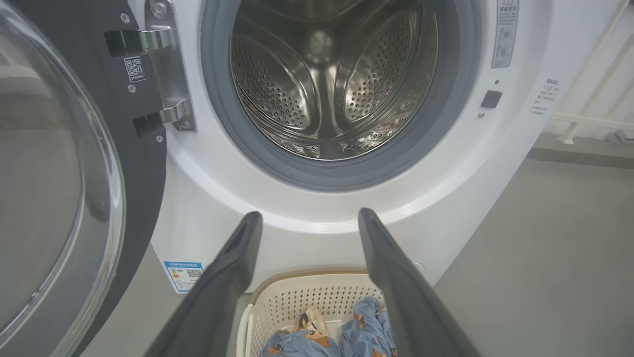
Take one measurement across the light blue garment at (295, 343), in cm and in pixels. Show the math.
True span ≈ 12.1 cm
Endpoints: (267, 343), (335, 343)
Span in the image = 335 − 267 = 68 px
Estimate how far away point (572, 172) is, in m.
1.130
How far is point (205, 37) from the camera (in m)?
0.238
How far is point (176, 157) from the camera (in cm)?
31.1
